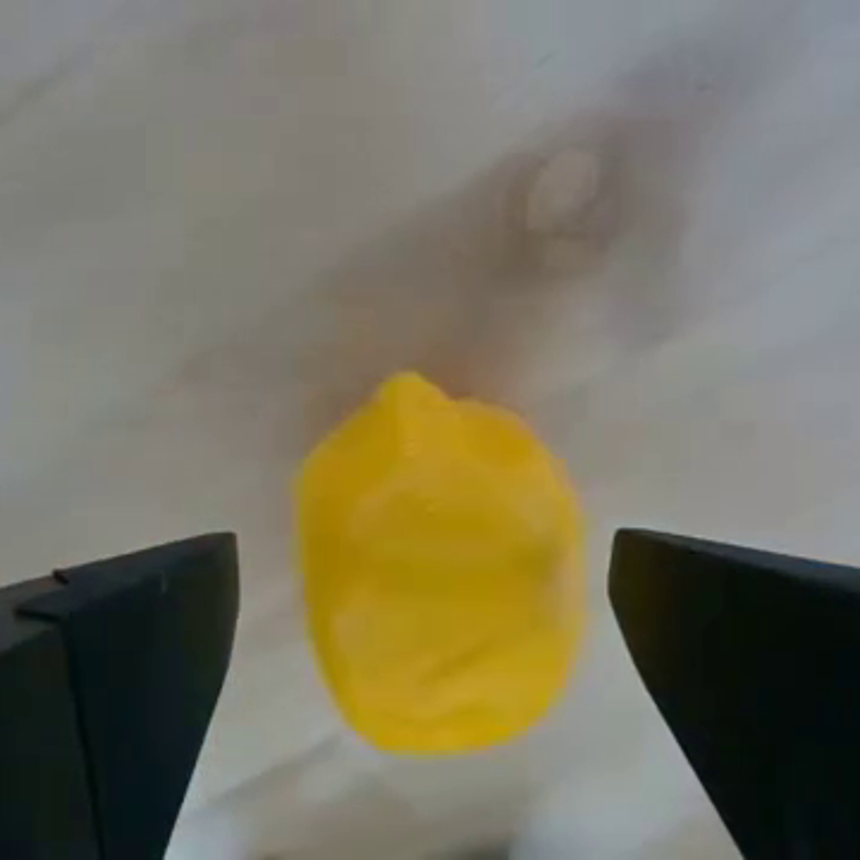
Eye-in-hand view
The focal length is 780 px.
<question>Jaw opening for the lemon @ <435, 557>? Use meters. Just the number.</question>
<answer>0.044</answer>
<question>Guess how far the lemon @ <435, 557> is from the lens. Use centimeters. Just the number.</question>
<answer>11.1</answer>
